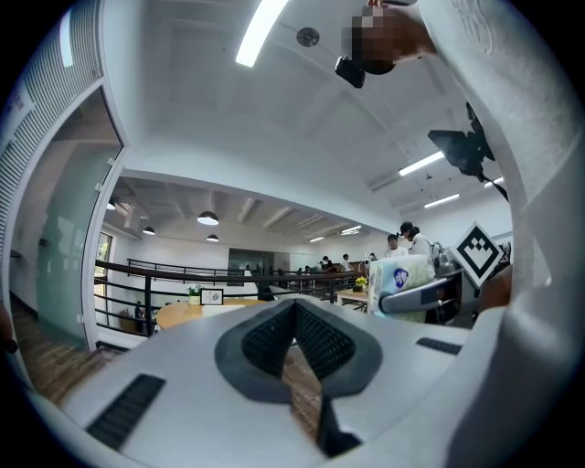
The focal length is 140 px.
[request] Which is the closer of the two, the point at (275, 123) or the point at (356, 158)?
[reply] point at (275, 123)
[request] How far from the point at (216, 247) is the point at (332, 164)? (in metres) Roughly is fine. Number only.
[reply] 5.6
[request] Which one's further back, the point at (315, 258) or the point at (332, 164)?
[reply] point at (315, 258)
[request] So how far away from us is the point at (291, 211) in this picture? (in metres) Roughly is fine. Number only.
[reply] 5.4
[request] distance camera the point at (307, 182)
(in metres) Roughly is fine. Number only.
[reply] 2.4
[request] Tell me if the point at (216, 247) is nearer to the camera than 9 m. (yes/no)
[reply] yes
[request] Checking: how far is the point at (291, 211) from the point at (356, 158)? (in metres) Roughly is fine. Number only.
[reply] 3.1
